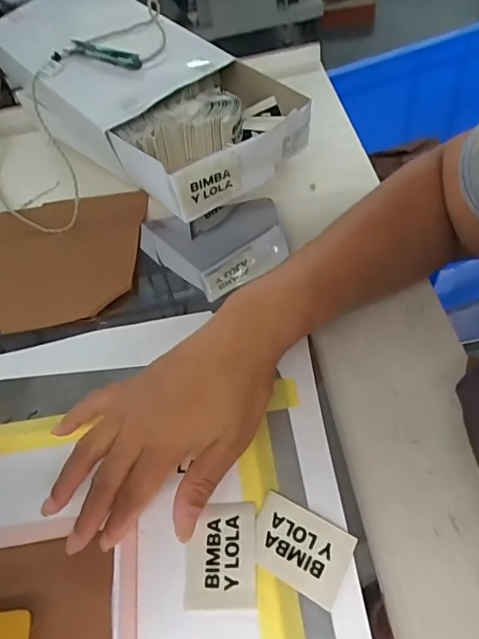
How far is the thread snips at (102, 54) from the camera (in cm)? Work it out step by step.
Endpoints: (74, 47), (142, 63)
Actual span ≈ 7.4 cm
Apparent span = √((142 - 74)² + (63 - 47)²) = 70 px
Focal length ≈ 460 px
Depth = focal length × actual span / apparent span = 460 × 7.4 / 70 = 48.6 cm
